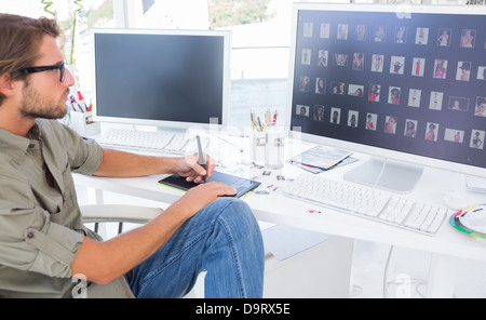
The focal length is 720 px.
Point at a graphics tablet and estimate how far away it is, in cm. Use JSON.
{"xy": [214, 177], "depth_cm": 206.2}
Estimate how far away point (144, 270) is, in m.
1.88
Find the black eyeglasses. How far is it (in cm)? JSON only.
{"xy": [42, 69], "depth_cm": 171.4}
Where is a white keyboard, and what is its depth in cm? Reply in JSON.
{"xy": [368, 202], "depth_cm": 185.1}
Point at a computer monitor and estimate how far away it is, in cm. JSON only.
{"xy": [161, 77], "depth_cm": 230.4}
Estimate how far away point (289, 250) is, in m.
2.07
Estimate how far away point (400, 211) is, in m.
1.81
